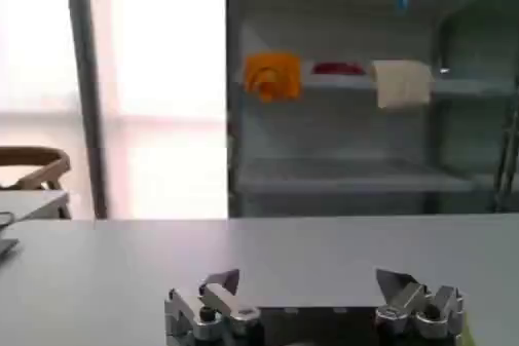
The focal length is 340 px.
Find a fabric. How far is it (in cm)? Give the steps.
Location: (272, 72)
Endpoints: (245, 77), (299, 77)
Size in pixels = 299 - 245 = 54 px
Physical size ≈ 17.6 cm
Depth = focal length × physical size / size in pixels = 340 × 17.6 / 54 = 110.8 cm
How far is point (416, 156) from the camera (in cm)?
163.0
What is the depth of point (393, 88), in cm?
115.8
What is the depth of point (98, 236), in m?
0.537
